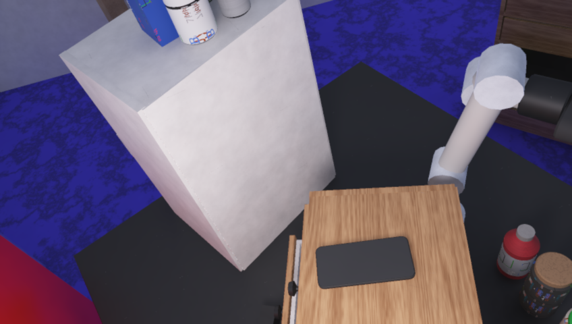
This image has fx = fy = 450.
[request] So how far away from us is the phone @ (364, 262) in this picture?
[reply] 0.735 m
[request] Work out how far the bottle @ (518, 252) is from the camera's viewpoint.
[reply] 0.843 m
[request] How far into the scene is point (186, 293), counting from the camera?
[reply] 1.054 m
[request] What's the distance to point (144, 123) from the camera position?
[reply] 0.681 m
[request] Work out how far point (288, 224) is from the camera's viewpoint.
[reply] 1.113 m
